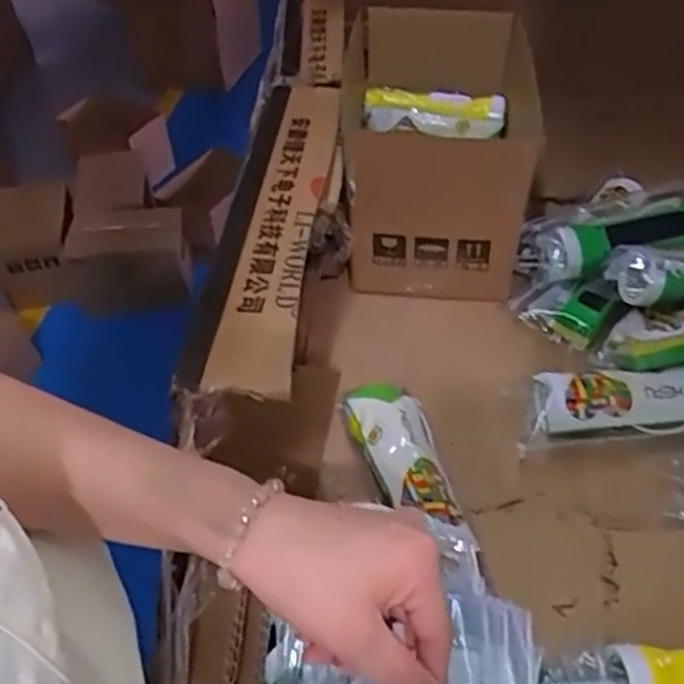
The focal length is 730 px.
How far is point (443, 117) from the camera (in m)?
0.87
